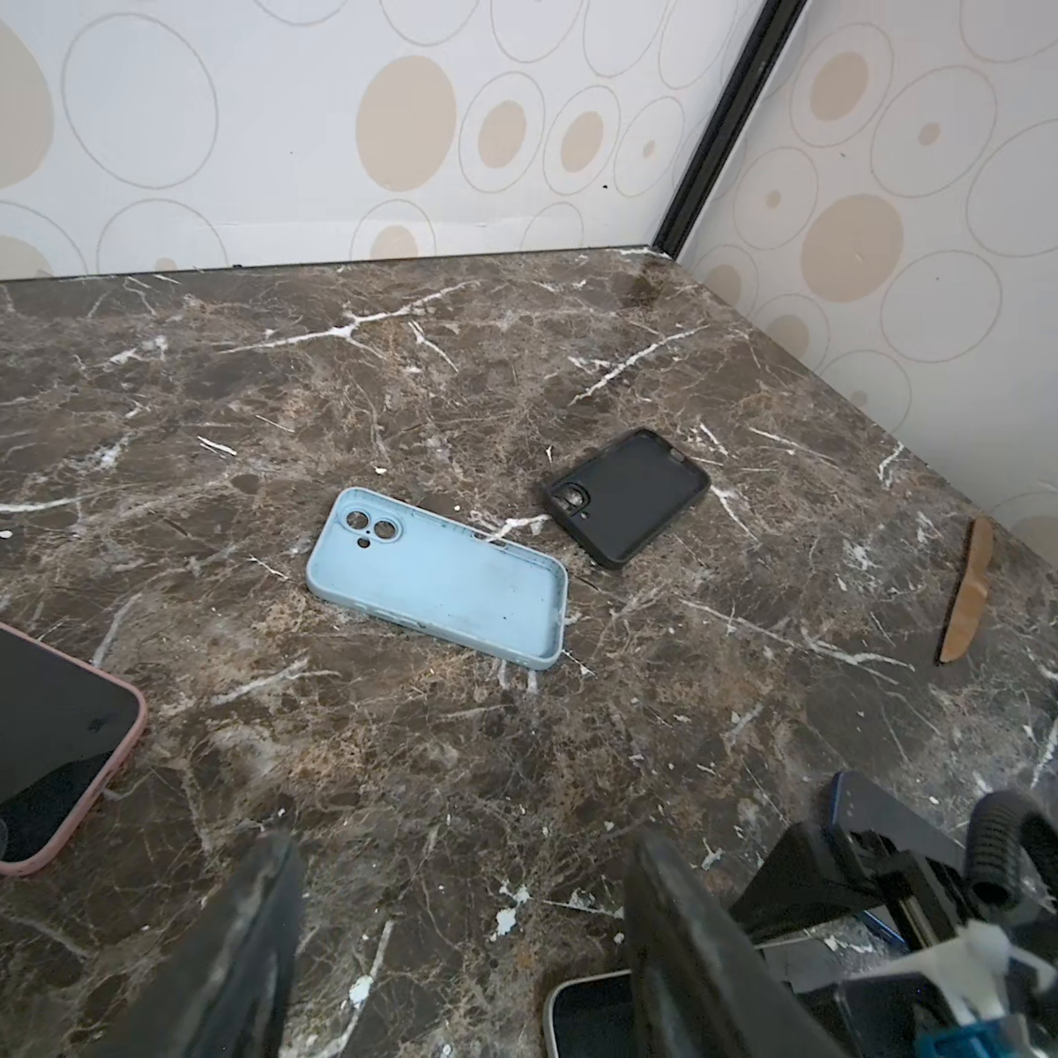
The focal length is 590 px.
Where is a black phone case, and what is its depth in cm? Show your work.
Pixel: (629, 495)
Opposite edges: (592, 454), (661, 531)
Size in the image = √((661 − 592)² + (531 − 454)²) = 103 px
Real size ≈ 7.5 cm
Depth = focal length × real size / size in the image = 590 × 7.5 / 103 = 43.0 cm
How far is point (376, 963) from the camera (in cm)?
23.2
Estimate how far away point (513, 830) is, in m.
0.28
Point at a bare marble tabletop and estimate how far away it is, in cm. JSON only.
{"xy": [398, 778], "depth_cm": 27.7}
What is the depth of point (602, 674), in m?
0.34
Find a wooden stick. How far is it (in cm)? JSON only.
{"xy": [968, 605], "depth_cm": 46.3}
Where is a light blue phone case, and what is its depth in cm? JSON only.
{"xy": [436, 578], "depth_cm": 35.1}
